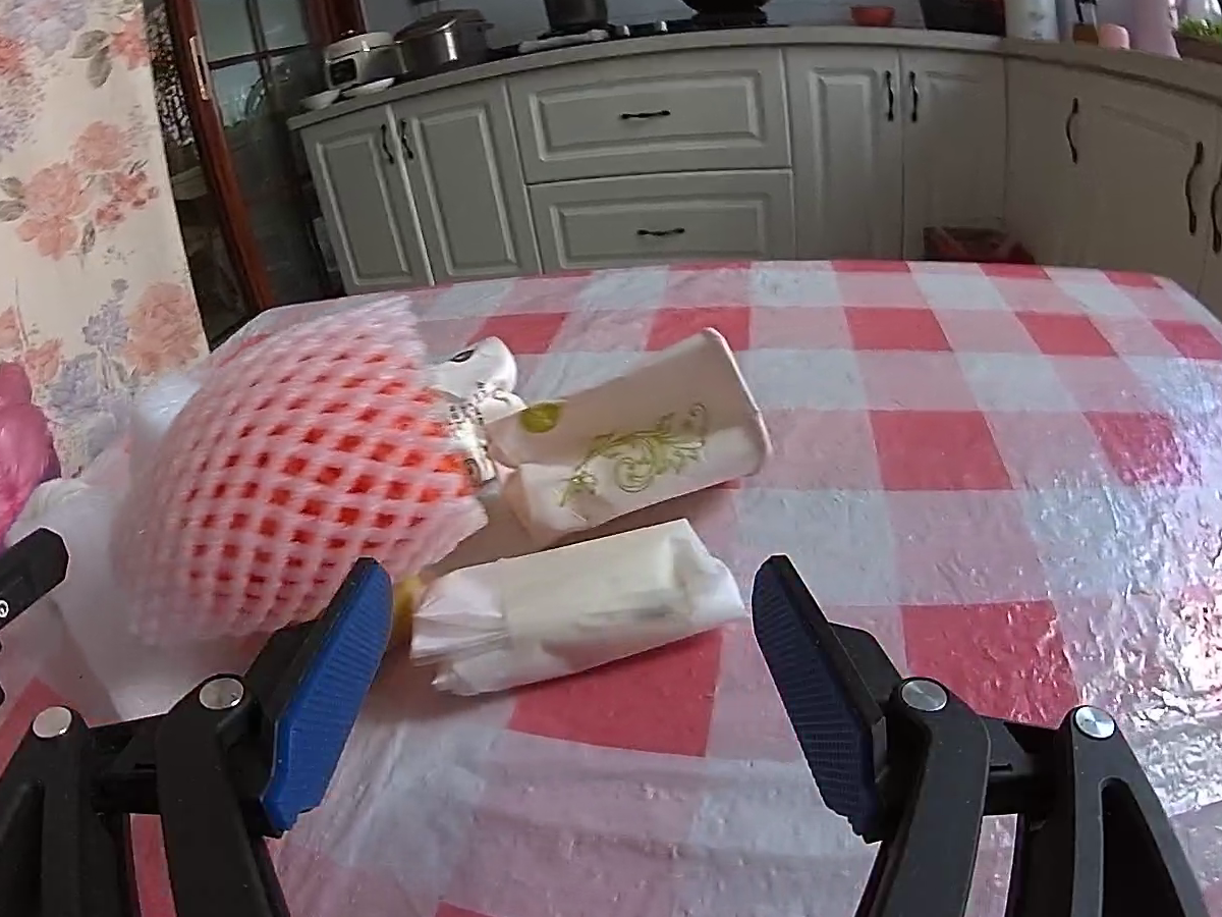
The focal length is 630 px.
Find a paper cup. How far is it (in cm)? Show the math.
Location: (649, 441)
Endpoints: (515, 493), (750, 392)
Size in pixels = √((750 − 515)² + (493 − 392)²) = 256 px
Physical size ≈ 8.7 cm
Depth = focal length × physical size ÷ size in pixels = 630 × 8.7 ÷ 256 = 21.4 cm
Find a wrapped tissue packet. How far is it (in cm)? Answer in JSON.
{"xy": [578, 615], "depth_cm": 17.0}
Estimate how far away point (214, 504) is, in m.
0.14
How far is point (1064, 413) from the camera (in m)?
0.23
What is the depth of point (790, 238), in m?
1.54
